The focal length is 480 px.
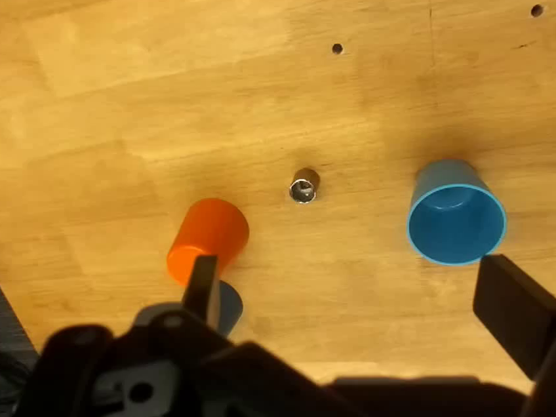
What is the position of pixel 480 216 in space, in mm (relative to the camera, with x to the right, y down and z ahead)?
(176, 7, 425)

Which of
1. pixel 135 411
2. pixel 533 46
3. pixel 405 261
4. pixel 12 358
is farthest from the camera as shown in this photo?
pixel 12 358

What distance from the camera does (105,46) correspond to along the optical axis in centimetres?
48.2

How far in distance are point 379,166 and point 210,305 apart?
1.239 ft

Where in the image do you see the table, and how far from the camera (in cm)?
[106,99], 51.0 cm

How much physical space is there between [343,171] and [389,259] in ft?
0.38

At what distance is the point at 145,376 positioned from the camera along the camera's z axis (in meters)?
0.11

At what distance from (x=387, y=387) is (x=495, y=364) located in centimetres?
53.8

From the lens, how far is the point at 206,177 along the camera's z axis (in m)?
0.53

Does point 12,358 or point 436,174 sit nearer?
point 436,174

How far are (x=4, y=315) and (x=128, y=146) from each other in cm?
160.3

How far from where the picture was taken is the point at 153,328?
110 millimetres

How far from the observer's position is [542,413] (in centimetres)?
7.7

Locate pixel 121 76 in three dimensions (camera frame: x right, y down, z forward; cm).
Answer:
(-16.1, -13.6, 49.4)

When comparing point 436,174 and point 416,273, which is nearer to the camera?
point 436,174

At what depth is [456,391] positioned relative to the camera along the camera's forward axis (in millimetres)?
94

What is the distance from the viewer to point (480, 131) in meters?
0.44

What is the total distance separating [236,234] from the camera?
1.678 ft
